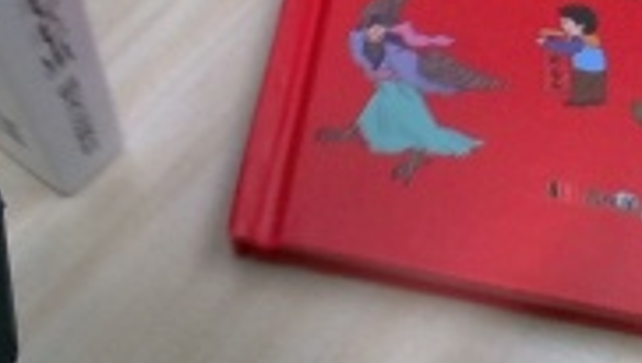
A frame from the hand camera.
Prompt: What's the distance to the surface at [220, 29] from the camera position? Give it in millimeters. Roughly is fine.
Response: 165 mm

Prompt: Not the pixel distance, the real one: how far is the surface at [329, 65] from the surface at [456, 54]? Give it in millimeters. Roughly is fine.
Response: 27 mm

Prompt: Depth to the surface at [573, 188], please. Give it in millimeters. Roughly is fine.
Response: 148 mm

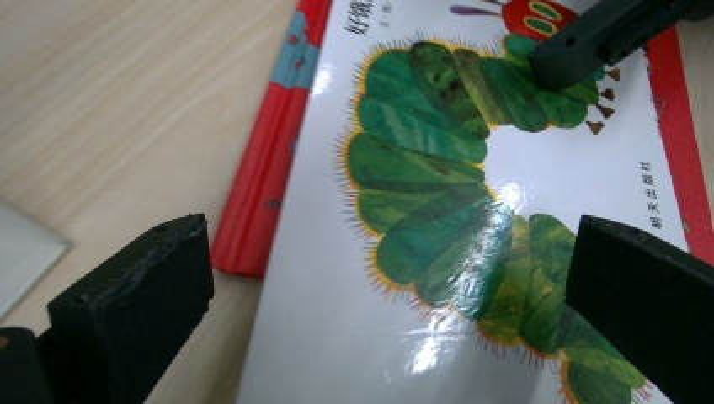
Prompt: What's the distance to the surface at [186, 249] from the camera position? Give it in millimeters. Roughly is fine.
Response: 72 mm

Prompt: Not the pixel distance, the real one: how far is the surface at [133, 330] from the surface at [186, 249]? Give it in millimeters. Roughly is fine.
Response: 18 mm

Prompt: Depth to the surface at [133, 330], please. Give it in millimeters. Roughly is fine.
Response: 58 mm

